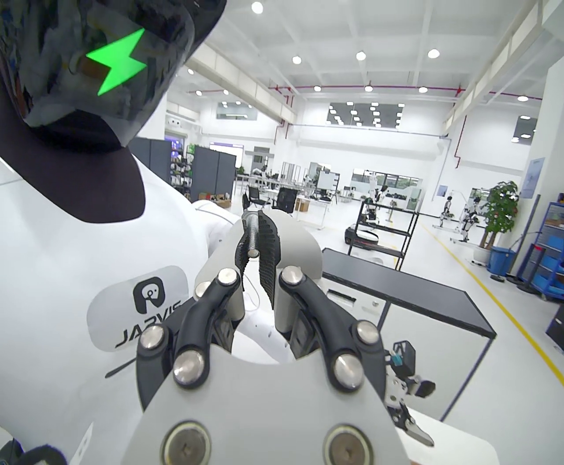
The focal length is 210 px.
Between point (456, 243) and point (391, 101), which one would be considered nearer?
point (456, 243)

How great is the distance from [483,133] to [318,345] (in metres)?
7.101

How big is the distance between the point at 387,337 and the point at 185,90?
769.9 centimetres

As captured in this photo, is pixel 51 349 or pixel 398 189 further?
pixel 398 189

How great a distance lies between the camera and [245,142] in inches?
261.09

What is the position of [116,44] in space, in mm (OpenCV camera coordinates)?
(-134, -155, 170)

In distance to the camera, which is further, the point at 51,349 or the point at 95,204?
the point at 95,204

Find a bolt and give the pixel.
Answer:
[251,233]

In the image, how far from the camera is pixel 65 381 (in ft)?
0.500

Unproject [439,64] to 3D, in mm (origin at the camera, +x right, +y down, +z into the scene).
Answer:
(3563, -3408, 4105)

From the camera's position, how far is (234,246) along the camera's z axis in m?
0.108

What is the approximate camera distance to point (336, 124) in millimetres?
6503

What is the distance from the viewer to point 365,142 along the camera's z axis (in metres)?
6.175

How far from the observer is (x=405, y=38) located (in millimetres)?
3746

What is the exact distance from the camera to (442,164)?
5363 mm

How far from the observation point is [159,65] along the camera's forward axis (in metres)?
0.207

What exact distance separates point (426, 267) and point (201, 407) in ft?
14.362

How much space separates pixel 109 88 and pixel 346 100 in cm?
748.7
